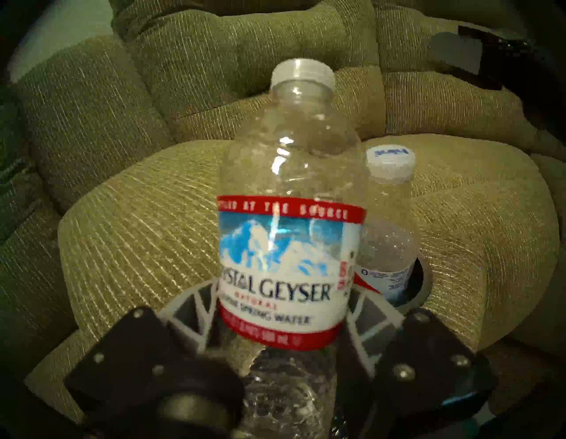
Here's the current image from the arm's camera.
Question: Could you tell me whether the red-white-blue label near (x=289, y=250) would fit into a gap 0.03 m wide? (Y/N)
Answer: N

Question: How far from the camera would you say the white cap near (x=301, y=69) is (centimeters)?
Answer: 9.3 cm

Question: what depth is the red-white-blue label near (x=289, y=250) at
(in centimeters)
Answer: 7.1 cm

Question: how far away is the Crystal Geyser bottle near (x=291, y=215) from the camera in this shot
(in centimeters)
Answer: 7.0 cm

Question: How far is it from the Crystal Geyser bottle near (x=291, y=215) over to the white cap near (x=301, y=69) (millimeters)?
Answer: 72 mm

